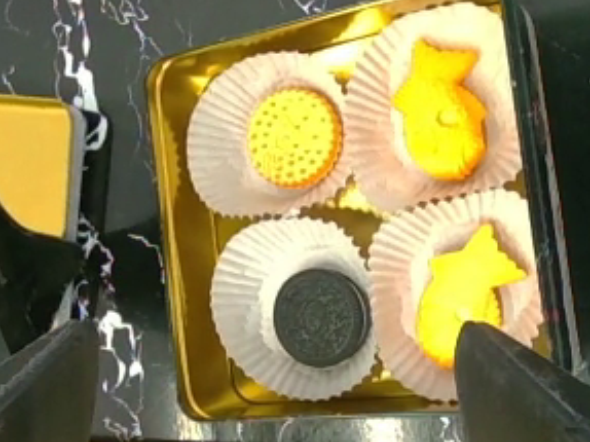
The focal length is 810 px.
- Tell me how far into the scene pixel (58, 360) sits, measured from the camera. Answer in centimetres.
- 12.5 centimetres.
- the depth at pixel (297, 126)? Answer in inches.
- 15.0 inches.
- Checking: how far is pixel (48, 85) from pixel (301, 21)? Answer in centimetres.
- 19.7 centimetres.
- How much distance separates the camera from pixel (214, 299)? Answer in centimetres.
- 38.8 centimetres.
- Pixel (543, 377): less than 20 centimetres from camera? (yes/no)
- Yes.
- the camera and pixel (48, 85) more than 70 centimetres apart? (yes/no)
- No.
